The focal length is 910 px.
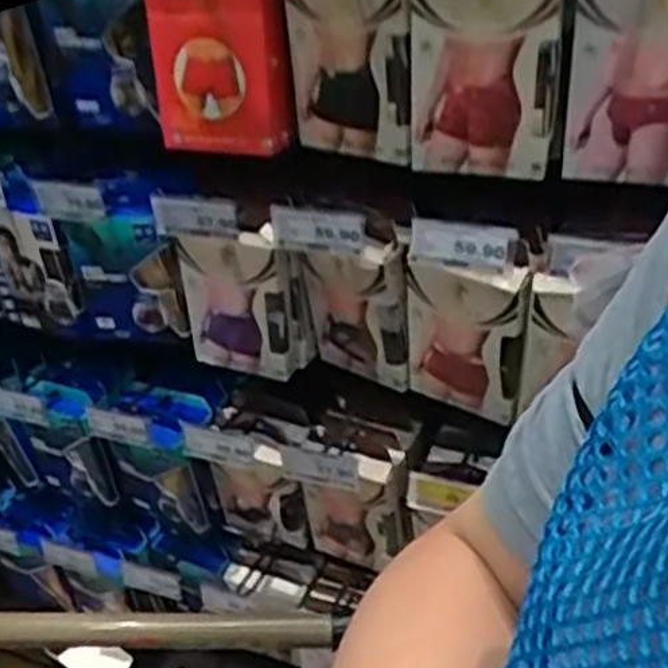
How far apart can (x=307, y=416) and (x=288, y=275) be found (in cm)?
21.6

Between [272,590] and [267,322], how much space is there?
42.6cm

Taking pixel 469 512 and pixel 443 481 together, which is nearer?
pixel 469 512

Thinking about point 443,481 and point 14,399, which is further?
point 14,399

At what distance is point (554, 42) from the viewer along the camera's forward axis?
0.85 meters

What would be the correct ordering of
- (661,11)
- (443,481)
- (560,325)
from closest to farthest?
1. (661,11)
2. (560,325)
3. (443,481)

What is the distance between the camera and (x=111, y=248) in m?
1.06

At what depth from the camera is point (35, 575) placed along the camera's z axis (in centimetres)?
135.2

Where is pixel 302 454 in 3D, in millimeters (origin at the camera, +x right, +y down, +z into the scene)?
(-37, 140, 1047)

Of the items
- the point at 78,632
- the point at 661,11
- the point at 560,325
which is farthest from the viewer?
the point at 560,325

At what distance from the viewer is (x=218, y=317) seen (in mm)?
1065

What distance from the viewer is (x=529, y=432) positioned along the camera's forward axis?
35.7 centimetres

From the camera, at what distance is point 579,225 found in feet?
2.95

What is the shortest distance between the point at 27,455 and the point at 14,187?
38.1 cm

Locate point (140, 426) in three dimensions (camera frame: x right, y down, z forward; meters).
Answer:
(-0.242, 0.116, 1.122)

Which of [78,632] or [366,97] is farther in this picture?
[366,97]

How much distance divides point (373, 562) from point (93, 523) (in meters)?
0.42

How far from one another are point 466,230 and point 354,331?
28.0 cm

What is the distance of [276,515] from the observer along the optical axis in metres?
1.19

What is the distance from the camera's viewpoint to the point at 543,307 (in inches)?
35.33

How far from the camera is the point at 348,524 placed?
114.8 centimetres

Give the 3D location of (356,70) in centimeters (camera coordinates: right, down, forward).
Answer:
(2.2, -27.4, 98.3)

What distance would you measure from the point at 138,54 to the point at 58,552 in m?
0.70
